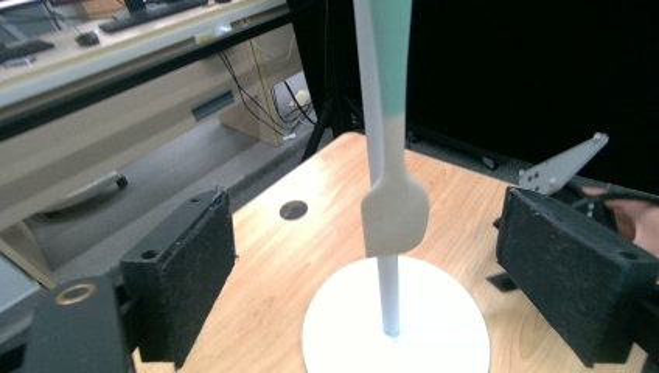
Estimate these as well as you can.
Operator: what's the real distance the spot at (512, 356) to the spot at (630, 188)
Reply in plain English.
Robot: Approximately 1.20 m.
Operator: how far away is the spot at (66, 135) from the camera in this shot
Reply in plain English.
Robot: Somewhere near 1.15 m.
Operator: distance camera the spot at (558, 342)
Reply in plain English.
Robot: 0.36 m.
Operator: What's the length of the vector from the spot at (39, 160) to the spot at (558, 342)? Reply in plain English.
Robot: Around 1.46 m.
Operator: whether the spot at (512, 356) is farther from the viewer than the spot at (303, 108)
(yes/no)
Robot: no
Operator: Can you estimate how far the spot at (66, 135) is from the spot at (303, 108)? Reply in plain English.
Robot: Somewhere around 1.20 m.
